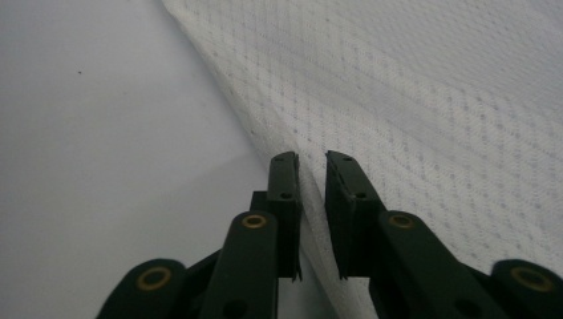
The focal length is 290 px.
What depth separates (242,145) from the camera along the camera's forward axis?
16.2 cm

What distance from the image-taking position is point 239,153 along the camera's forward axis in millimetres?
162

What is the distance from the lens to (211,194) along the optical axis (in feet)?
0.530

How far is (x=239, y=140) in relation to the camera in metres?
0.164

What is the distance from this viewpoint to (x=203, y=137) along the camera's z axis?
0.173 metres

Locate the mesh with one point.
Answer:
(311, 219)
